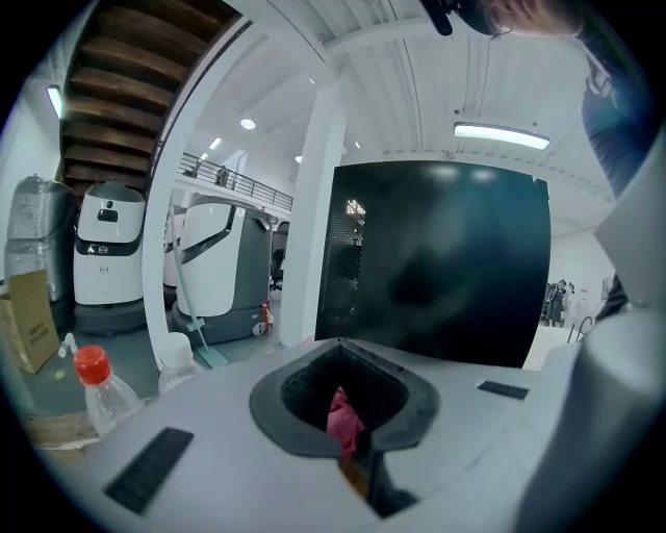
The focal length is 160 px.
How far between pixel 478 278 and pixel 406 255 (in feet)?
0.362

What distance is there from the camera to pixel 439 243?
200mm

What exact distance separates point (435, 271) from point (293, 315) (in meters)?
1.105

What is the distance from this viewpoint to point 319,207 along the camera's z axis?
1055 millimetres

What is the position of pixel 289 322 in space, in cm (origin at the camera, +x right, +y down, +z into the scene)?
(-35.6, 45.9, 115.4)

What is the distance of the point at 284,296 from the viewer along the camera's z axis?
1.181 m

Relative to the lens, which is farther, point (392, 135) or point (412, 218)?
point (392, 135)

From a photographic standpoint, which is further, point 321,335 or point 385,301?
point 321,335

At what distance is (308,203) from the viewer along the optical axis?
1070 millimetres

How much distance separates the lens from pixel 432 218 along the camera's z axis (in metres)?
0.203

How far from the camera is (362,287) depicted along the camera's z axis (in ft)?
0.822

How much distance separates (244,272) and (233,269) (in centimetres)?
8.4

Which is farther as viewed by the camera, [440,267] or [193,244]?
[193,244]

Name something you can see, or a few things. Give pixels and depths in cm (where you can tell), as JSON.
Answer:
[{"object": "fridge", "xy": [446, 260], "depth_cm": 19.5}, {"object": "cloth", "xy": [343, 416]}, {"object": "red cap", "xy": [91, 364]}]

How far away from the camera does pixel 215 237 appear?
89.3cm

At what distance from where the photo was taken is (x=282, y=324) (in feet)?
3.921

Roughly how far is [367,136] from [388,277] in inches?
95.21

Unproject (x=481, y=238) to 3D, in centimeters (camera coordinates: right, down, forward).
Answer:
(20.4, -3.4, 17.2)
